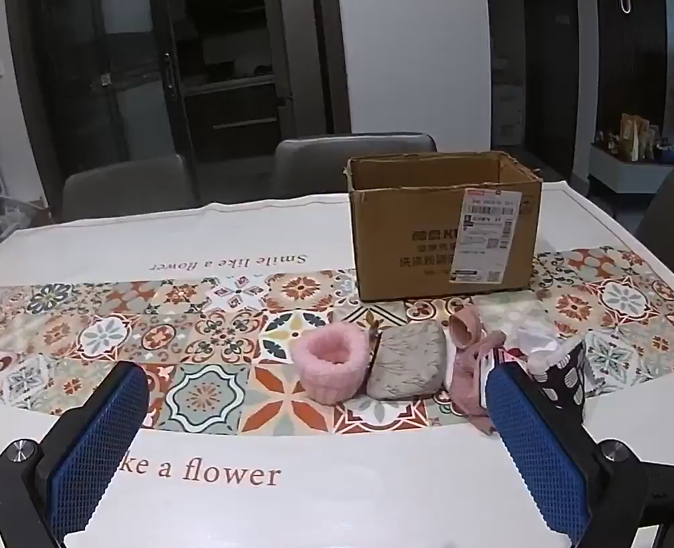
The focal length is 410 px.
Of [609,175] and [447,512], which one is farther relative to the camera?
[609,175]

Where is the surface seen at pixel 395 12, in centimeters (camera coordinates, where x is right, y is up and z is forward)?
(23.4, 97.2, 129.9)

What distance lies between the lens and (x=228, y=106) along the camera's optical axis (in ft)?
10.767

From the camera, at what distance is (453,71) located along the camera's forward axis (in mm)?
1419

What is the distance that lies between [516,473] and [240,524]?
0.234m

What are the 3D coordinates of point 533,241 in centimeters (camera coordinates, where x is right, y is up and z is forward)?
(24.7, 3.8, 47.1)

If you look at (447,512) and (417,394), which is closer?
(447,512)

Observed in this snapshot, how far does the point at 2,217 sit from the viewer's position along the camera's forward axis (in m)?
1.551

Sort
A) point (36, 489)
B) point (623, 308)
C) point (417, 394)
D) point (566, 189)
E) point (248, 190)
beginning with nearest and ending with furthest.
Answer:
point (36, 489), point (417, 394), point (623, 308), point (566, 189), point (248, 190)

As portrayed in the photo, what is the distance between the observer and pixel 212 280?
601 millimetres

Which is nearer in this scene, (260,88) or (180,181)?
(180,181)

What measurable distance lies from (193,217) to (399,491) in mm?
698

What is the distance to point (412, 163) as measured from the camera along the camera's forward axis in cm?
56.7

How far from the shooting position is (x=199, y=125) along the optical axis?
336.8 centimetres

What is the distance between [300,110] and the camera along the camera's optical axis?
168.7 cm

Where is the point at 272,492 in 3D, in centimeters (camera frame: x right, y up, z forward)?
(-5.2, -18.6, 30.8)

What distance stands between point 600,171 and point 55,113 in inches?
124.91

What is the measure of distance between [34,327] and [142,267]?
22.3 centimetres

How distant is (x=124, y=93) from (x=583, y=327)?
1901mm

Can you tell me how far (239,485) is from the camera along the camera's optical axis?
0.315 metres

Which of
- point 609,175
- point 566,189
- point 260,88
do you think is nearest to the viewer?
point 566,189

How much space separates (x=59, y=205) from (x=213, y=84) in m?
1.978

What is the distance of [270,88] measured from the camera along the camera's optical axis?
3198 mm
